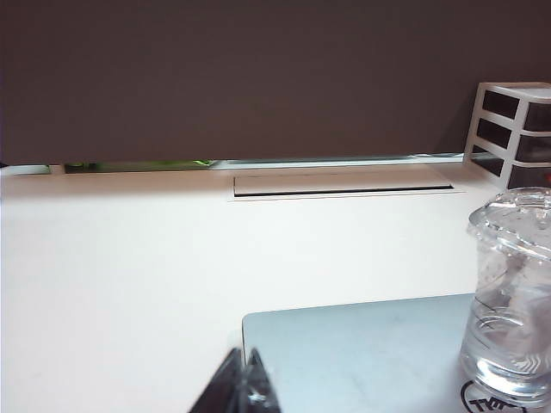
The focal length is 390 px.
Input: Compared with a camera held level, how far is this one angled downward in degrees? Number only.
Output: 25
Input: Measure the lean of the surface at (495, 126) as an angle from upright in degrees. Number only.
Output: 3
